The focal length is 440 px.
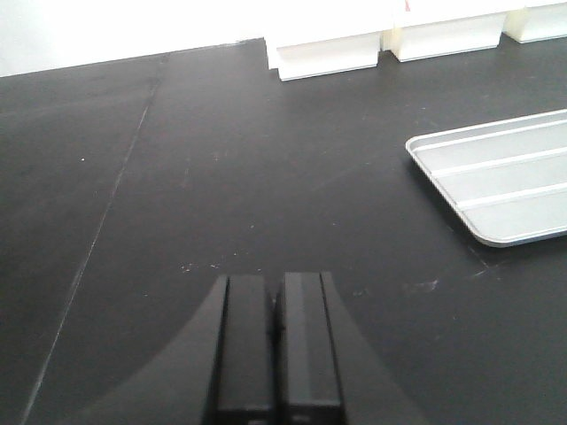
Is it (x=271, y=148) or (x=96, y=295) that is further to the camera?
(x=271, y=148)

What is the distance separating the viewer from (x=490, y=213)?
32.1cm

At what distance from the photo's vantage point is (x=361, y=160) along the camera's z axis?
15.91 inches

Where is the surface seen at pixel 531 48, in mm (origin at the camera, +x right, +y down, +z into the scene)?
(326, -188, 567)

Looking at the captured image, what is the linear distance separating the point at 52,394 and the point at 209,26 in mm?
636

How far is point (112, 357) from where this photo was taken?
0.868ft

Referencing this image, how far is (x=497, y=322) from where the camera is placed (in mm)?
252

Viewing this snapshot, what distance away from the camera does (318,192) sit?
14.66 inches

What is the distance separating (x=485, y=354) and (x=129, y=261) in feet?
0.801

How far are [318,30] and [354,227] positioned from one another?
299 mm

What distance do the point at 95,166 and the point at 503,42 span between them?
1.781ft

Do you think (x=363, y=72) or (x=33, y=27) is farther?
(x=33, y=27)

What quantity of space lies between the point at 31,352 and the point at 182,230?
131 millimetres

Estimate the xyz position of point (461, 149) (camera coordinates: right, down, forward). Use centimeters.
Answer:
(16.4, -4.0, 39.2)

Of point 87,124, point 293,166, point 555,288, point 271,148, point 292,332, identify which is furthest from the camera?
point 87,124

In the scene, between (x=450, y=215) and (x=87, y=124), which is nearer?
(x=450, y=215)

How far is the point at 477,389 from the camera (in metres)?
0.224

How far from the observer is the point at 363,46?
560 millimetres

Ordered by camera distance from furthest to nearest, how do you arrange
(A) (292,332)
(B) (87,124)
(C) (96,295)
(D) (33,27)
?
(D) (33,27)
(B) (87,124)
(C) (96,295)
(A) (292,332)

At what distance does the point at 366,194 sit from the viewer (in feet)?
1.187

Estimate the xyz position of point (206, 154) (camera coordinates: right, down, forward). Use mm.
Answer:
(-72, -41, 450)

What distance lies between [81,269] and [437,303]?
0.252 meters

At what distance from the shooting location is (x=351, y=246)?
1.035 ft
